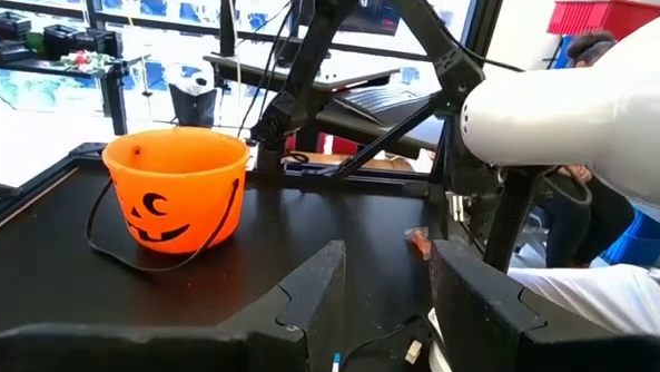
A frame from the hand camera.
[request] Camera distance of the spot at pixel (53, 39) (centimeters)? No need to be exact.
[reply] About 182 centimetres.
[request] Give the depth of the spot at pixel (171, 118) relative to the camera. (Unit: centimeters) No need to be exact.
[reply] About 334 centimetres.
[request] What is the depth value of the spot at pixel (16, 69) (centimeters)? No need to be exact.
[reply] About 163 centimetres.
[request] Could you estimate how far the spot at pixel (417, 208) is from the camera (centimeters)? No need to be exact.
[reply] About 71 centimetres.
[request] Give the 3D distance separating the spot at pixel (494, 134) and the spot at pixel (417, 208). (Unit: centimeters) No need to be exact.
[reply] About 51 centimetres.
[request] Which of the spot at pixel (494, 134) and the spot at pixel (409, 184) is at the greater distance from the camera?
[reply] The spot at pixel (409, 184).
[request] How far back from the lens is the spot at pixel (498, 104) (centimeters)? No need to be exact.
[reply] About 21 centimetres.
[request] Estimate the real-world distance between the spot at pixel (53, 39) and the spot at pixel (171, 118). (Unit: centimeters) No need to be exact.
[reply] About 153 centimetres.
